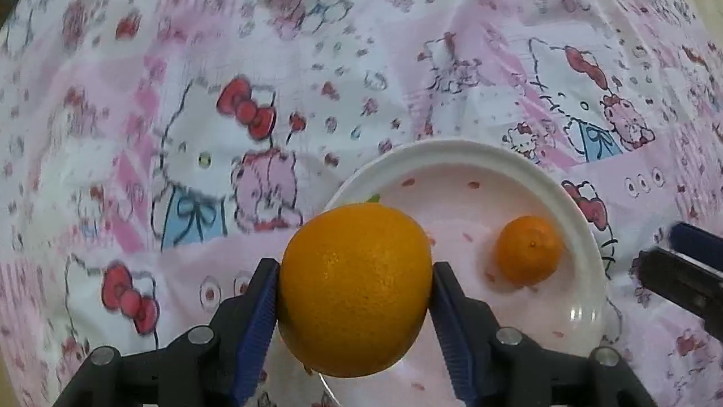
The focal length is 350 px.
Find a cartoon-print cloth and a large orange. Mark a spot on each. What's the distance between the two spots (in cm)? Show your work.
Cartoon-print cloth: pixel (261, 25), depth ≈ 29.0 cm
Large orange: pixel (356, 275), depth ≈ 9.8 cm
Offset across the image ≈ 19.0 cm
Depth offset = 29.0 - 9.8 = 19.2 cm
Total distance = √(offset across the image² + depth offset²) = √(19.0² + 19.2²) = 27.0 cm
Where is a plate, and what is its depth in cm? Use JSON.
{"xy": [463, 188], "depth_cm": 22.9}
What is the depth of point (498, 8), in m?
0.315
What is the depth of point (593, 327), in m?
0.173
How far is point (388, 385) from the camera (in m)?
0.176
